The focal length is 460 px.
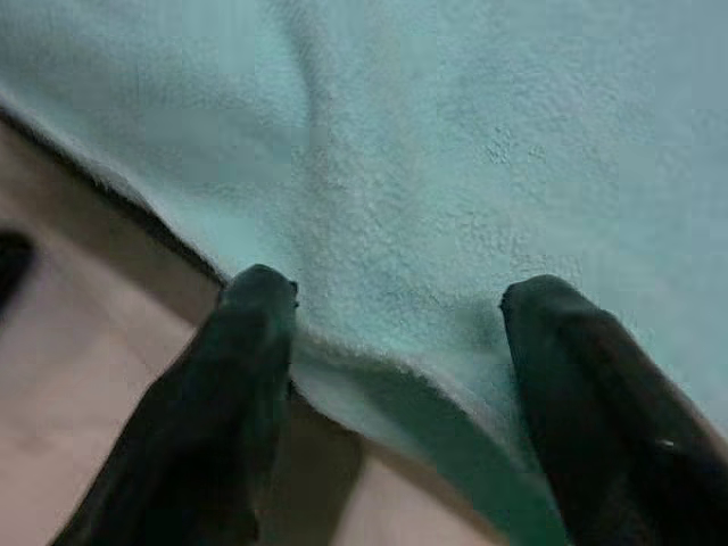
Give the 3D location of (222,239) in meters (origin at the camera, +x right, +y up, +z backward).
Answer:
(-0.036, 0.008, -0.121)

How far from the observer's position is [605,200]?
0.126 metres

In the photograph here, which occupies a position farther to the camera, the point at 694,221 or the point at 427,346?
the point at 694,221

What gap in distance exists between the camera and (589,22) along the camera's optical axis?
5.30 inches

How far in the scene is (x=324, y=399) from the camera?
4.50 inches

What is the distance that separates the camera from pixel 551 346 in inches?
3.04

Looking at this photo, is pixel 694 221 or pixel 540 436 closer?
pixel 540 436

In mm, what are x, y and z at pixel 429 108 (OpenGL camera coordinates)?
(17, 41, -118)

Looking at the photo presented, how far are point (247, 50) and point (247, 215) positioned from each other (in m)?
0.041

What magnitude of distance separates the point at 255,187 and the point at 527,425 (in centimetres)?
8.3

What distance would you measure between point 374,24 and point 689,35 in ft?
0.330

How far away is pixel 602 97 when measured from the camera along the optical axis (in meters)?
0.130

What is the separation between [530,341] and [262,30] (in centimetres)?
9.7

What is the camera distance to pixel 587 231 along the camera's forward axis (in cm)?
12.4

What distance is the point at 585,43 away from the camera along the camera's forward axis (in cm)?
13.3

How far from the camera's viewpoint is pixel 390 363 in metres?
0.103

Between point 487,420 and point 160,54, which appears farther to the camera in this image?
point 160,54

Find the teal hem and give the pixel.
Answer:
(388,375)
